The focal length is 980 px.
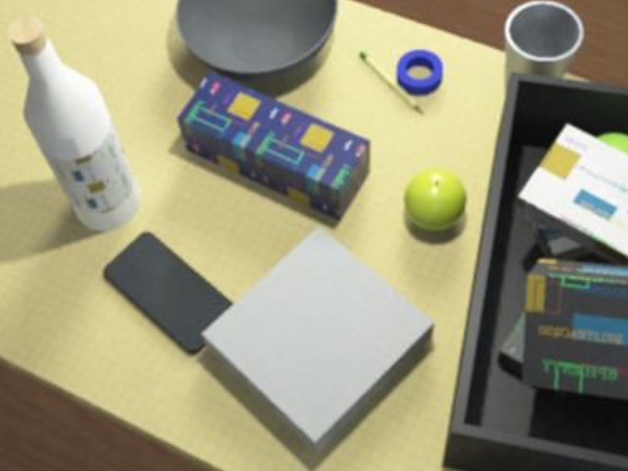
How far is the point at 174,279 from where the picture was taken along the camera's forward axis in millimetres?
1033

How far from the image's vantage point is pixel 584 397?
0.96m

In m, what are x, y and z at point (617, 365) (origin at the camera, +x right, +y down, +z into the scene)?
(0.259, 0.111, 0.852)

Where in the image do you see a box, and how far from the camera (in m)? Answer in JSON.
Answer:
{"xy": [317, 338], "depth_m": 0.963}

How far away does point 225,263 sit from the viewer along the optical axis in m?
1.05

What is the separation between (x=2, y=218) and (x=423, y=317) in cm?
48.5

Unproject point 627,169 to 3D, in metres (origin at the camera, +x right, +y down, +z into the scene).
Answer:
(0.291, -0.061, 0.930)

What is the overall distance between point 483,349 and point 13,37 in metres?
0.54

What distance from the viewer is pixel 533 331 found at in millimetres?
873

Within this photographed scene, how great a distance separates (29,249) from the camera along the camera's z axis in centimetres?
106.8

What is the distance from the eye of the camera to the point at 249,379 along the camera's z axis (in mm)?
947

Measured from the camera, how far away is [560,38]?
3.531 ft

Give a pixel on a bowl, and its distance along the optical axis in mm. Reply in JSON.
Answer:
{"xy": [257, 11], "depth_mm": 1198}

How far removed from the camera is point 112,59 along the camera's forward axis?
118.3 cm
